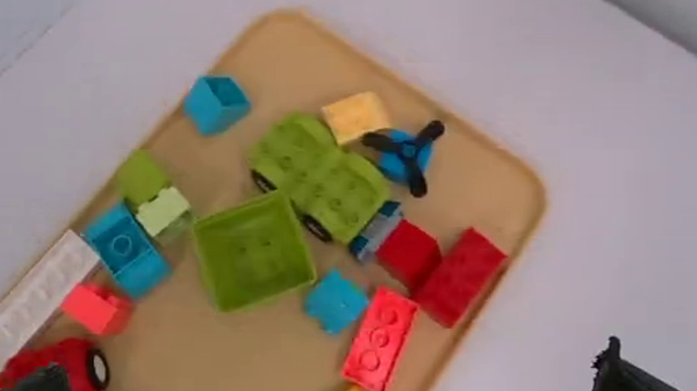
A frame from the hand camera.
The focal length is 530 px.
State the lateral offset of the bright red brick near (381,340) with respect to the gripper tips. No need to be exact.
Right 3 cm
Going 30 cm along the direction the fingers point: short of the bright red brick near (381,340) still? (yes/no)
No
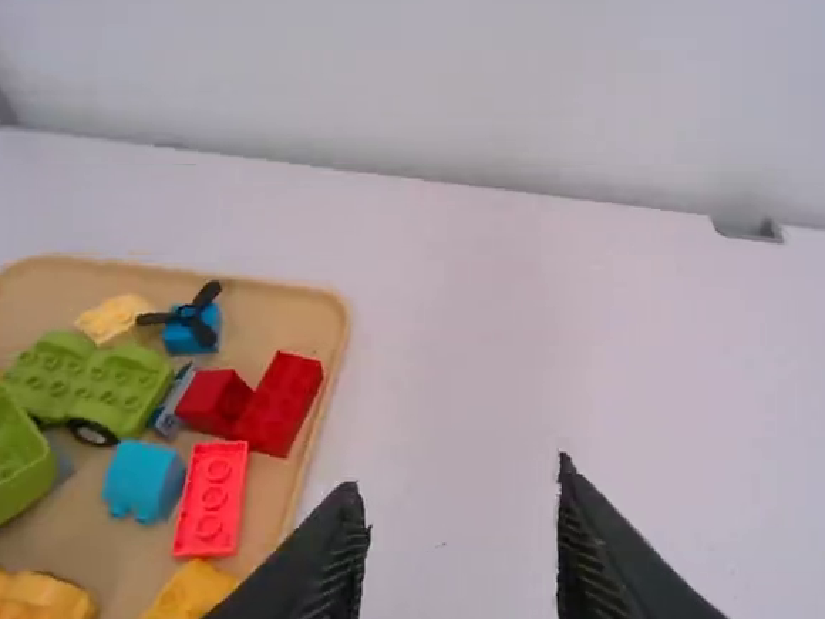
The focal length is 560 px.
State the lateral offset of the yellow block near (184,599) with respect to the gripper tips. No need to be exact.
Left 13 cm
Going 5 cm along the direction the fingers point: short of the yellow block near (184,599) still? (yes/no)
Yes
